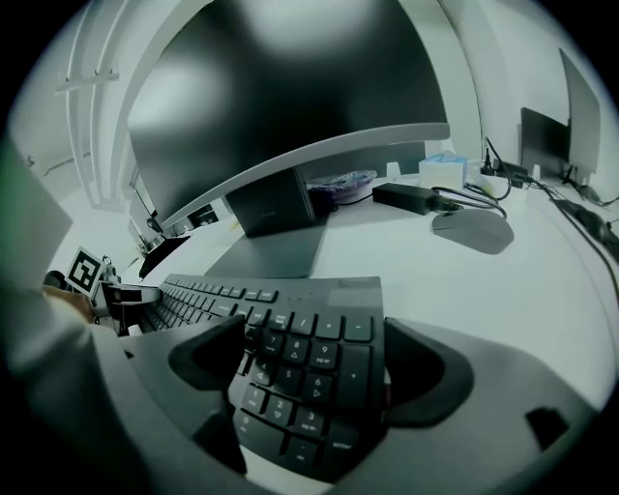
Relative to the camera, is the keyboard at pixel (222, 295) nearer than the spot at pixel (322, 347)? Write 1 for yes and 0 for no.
0
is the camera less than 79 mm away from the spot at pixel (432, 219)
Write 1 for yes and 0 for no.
0
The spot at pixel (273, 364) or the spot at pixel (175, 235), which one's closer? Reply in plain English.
When the spot at pixel (175, 235) and the spot at pixel (273, 364) are compared by distance to the camera, the closer is the spot at pixel (273, 364).
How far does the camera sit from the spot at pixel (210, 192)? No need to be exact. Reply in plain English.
The camera is separated from the spot at pixel (210, 192) by 183 mm.
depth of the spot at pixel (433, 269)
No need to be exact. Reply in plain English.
The spot at pixel (433, 269) has a depth from the camera of 125 mm.
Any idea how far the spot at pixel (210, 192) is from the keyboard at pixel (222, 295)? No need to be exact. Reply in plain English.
A straight line from the spot at pixel (210, 192) to the keyboard at pixel (222, 295) would be 147 mm long.
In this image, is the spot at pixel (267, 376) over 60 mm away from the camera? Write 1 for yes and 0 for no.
1
